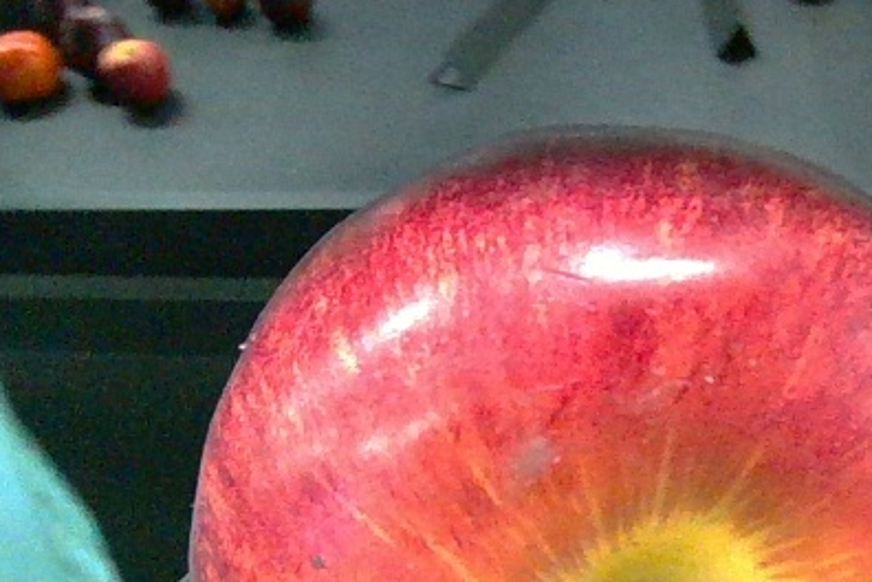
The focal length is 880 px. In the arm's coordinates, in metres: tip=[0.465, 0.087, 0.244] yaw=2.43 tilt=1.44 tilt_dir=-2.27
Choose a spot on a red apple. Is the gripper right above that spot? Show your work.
Red apple: pixel (652, 519)
Spot straight below the gripper: (610, 549)
Error right in the image ≈ 0.002 m
Error up in the image ≈ -0.025 m (as if seen from straight overhead; perspective puts the point's pixel above the landing spot)
Image right, in the arm's axes = (cos(yaw), sin(yaw)) = (cos(2.43), sin(2.43)) = (-0.757, 0.653)
Image up, in the arm's axes = (-sin(yaw), cos(yaw)) = (-0.653, -0.757)
Move = error right × image right + error up × image up = 0.002 × (-0.757, 0.653) + (-0.025) × (-0.653, -0.757) = (0.015, 0.020) m
New position = tip + move = (0.465, 0.087) + (0.015, 0.020) = (0.480, 0.107) m
Distance to move = √(0.015² + 0.020²) = 0.025 m
Lined up (within 0.02 m)? 0.025 ≥ 0.02, so no
